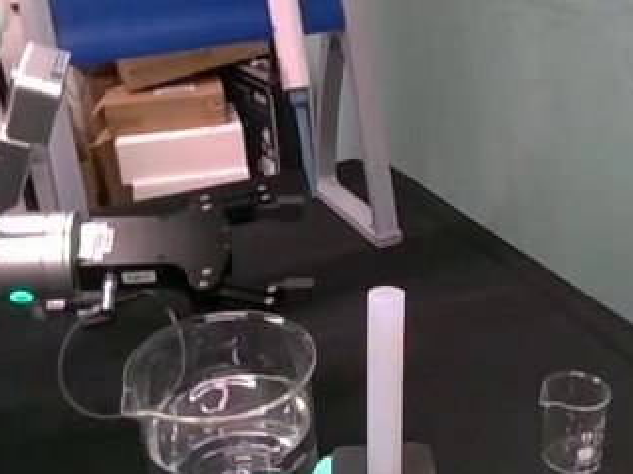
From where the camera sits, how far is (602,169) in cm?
101.0

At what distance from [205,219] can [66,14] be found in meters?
0.232

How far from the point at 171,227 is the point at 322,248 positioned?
272 mm

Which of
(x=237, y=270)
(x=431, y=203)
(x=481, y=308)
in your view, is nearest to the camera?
(x=481, y=308)

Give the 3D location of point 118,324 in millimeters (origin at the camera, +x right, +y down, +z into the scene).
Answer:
(-167, 73, 668)

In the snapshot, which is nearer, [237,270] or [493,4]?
[237,270]

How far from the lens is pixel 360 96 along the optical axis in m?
0.721

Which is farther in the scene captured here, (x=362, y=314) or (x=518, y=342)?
(x=362, y=314)

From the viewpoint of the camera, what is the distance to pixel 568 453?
0.465 metres

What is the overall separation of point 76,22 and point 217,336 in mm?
329

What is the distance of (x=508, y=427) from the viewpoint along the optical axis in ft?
1.692

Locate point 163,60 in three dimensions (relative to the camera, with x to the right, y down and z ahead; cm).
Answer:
(-38.3, -44.4, 194.6)

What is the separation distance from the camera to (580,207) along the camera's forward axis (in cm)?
107.4

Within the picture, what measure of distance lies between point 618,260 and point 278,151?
975 mm

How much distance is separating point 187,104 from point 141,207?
1.099 m

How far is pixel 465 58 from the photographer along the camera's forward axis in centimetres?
125.0

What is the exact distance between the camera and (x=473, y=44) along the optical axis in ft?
4.009

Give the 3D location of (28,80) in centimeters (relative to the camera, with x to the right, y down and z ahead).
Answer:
(-14.9, -8.1, 40.2)

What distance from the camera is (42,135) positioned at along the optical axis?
42.8 cm

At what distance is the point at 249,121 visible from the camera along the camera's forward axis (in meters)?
2.012

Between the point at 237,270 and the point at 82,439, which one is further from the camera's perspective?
the point at 237,270

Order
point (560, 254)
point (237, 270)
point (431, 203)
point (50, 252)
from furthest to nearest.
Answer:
point (560, 254), point (431, 203), point (237, 270), point (50, 252)

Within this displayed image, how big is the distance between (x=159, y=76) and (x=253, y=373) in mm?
1649
